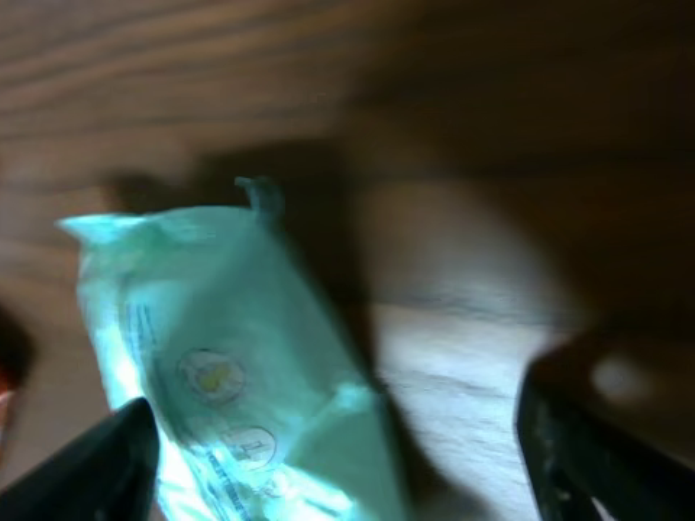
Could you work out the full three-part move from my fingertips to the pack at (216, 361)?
2.3 centimetres left, then 1.0 centimetres up, then 0.9 centimetres forward
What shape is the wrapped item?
It is roughly rectangular, with crinkled edges and pointed corners.
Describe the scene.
A pale green, shiny plastic packet with small printed markings lies on a dark brown wood-grain surface. Dark gripper fingers come in from the lower left and lower right, and a bit of something reddish shows at the left edge. The image is blurry, with strong shadows and a bright patch of reflected light.
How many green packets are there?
There is one green packet.
